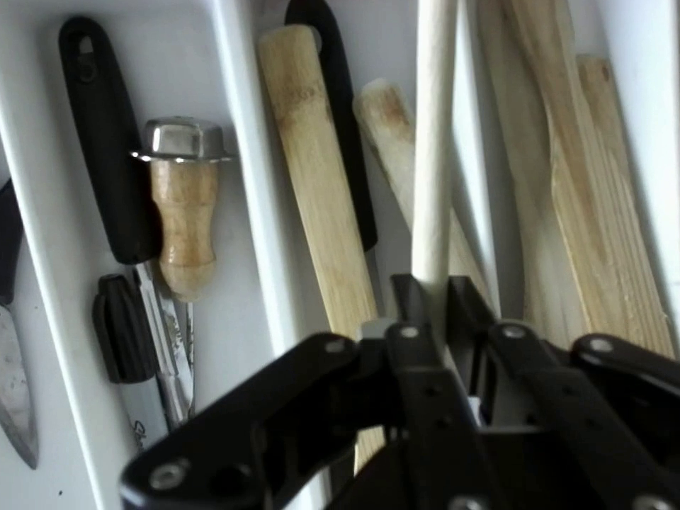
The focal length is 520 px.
> Depth of the wooden spoon at (433, 177) from the viewer? Roughly is fine. Tell me briefly.
The wooden spoon at (433, 177) sits 16 centimetres from the camera.
> Depth of the spot at pixel (533, 227) from the viewer? Roughly is fine. Tell me briefly.
The spot at pixel (533, 227) sits 25 centimetres from the camera.
> Depth of the spot at pixel (423, 226) from the viewer? Roughly is fine. Tell me briefly.
The spot at pixel (423, 226) sits 16 centimetres from the camera.
> Depth of the spot at pixel (54, 109) from the viewer? Roughly is fine. Tell me briefly.
The spot at pixel (54, 109) sits 23 centimetres from the camera.
> Depth of the spot at pixel (207, 83) from the viewer? Roughly is fine. Tell me briefly.
The spot at pixel (207, 83) sits 25 centimetres from the camera.
